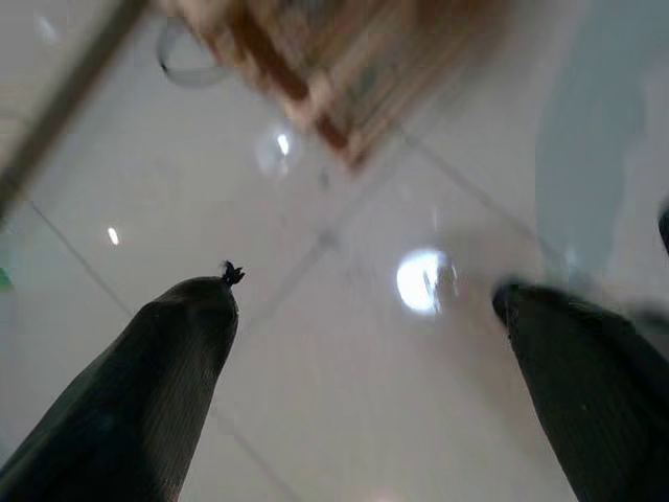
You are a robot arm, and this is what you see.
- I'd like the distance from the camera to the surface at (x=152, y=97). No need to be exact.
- 85 cm
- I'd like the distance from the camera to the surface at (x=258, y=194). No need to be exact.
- 80 cm
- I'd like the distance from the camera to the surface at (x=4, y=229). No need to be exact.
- 97 cm
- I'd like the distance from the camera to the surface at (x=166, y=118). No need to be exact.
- 84 cm
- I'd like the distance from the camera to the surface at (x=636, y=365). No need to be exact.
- 6 cm
